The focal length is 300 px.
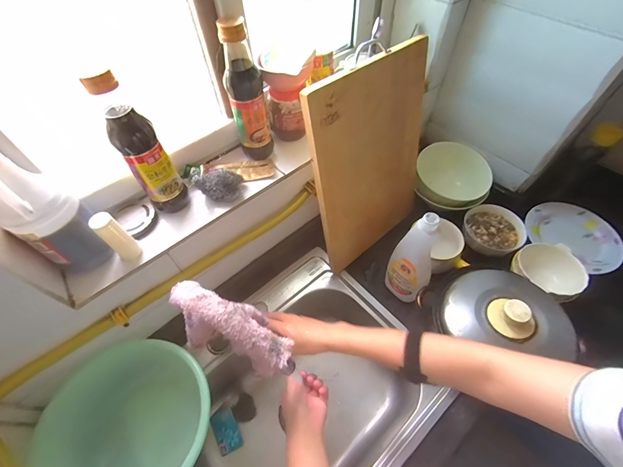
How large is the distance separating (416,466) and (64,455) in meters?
0.573

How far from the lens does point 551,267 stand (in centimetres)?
69.5

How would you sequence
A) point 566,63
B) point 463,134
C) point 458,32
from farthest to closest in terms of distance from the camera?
1. point 463,134
2. point 458,32
3. point 566,63

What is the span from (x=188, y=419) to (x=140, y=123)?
554 millimetres

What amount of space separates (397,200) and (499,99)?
1.264 feet

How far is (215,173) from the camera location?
20.95 inches

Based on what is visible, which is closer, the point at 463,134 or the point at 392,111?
the point at 392,111

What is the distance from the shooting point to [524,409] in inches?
12.12

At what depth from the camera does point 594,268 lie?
73.7 centimetres

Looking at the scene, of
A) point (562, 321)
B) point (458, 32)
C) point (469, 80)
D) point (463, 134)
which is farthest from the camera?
point (463, 134)

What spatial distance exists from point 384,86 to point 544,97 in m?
0.448

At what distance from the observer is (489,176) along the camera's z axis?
0.828m

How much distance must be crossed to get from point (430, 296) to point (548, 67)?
549mm

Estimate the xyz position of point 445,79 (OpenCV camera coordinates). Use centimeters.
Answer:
(35.3, -40.7, 79.8)

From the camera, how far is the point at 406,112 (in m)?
0.613

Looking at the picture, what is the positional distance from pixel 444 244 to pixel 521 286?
0.214 m

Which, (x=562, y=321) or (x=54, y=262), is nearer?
(x=54, y=262)

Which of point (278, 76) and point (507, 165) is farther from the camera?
point (507, 165)

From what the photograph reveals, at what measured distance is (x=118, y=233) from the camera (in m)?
0.441

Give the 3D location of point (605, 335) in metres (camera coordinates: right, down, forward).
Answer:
(0.647, 0.224, 0.666)

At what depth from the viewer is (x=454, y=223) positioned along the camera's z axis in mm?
754

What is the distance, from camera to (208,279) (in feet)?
2.095

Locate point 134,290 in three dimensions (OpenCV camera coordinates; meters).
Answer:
(-0.370, 0.118, 0.633)
